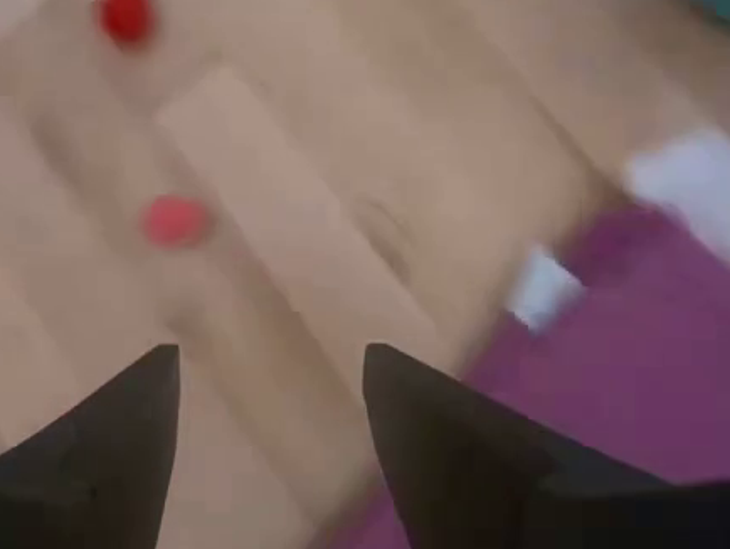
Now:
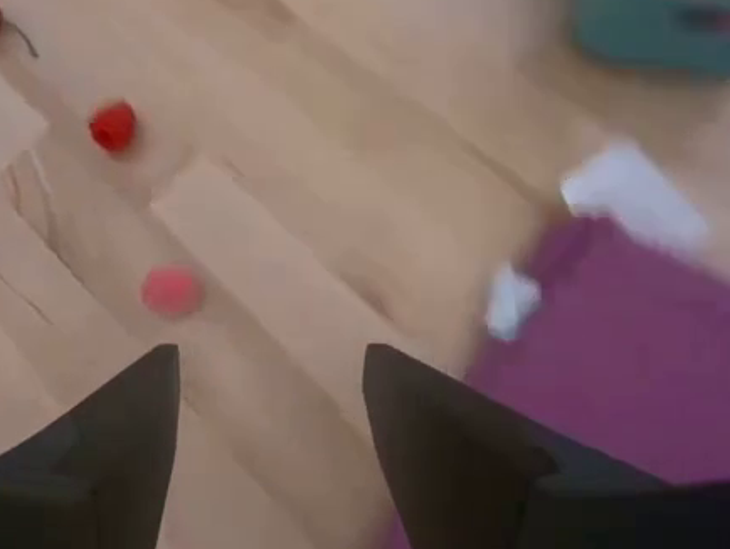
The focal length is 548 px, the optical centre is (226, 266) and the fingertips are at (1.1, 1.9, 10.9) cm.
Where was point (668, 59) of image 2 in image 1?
out of view
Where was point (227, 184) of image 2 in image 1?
[249, 102]
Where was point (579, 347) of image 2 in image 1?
[605, 349]
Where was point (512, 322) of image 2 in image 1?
[542, 313]
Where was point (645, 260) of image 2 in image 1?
[699, 268]
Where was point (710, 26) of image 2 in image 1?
out of view
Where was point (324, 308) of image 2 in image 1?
[337, 263]
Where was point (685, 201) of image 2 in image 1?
out of view
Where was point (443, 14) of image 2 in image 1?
out of view
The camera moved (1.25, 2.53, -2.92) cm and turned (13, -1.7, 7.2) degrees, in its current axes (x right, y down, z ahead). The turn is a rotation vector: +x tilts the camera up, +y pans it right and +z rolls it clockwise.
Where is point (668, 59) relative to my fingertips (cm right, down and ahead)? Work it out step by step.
Same point in image 1: out of view, so can't triangulate
Depth by eye ≈ 24.9 cm
Right of the camera ≈ 20.4 cm
Down from the camera ≈ -9.6 cm
Offset = (right, down, depth) − fingertips = (20.4, -9.6, 24.9) − (1.1, 1.9, 10.9) = (19.3, -11.5, 14.0) cm
Would the fingertips close on that exact spot? no
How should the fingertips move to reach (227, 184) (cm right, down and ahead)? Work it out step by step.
Same point in image 1: (249, 102)
Lens distortion: small
Corrected for the turn = (249, 102) rotated by (-13, 1.7, -7.2) degrees = (252, 228)
Disparity in y = 228 − 184 = 44 px
Pixels from centre = 228 − 266 = -38 px
Depth = (focal length × move down − pixels from centre × move ahead) / disparity = (548 × 2.53 − (-38) × (-2.92)) / 44 = (1386.44 − 110.96) / 44 = 1275.48 / 44 = 29.0 cm
Right of the camera = (x − centre x) × depth / focal length = (227 − 226) × 29.0 / 548 = 0.1 cm
Down from the camera = (y − centre y) × depth / focal length = (184 − 266) × 29.0 / 548 = -4.3 cm
Offset = (right, down, depth) − fingertips = (0.1, -4.3, 29.0) − (1.1, 1.9, 10.9) = (-1.0, -6.2, 18.1) cm
Would the fingertips close on that exact spot? no
